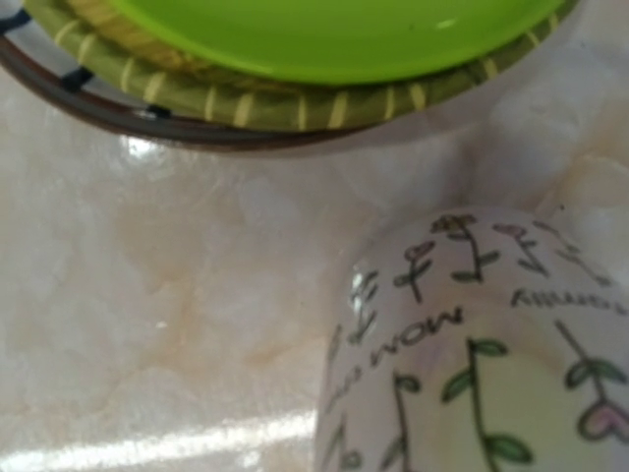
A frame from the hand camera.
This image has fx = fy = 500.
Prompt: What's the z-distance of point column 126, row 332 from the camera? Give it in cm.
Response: Approximately 16.6 cm.

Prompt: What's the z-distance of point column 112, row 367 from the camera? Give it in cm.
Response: Approximately 16.7 cm.

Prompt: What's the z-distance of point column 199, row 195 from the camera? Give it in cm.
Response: Approximately 15.9 cm.

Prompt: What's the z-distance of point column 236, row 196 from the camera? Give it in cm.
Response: Approximately 15.9 cm.

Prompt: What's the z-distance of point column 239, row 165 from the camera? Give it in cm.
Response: Approximately 15.8 cm.

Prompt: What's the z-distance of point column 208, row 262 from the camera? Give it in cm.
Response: Approximately 16.2 cm.

